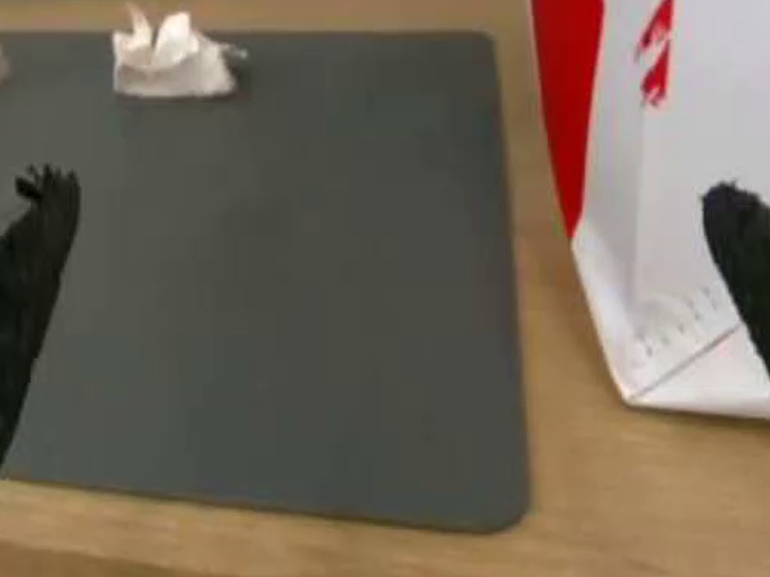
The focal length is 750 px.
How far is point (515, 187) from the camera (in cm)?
34.2
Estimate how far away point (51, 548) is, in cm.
19.9
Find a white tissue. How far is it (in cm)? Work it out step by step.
Location: (173, 63)
Edge pixels: (113, 49), (229, 62)
Span in pixels = sqrt((229 - 113)^2 + (62 - 49)^2) = 117 px
Real span: about 6.7 cm
Distance = focal length * real span / span in pixels = 750 * 6.7 / 117 = 42.9 cm
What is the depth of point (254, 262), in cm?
29.8
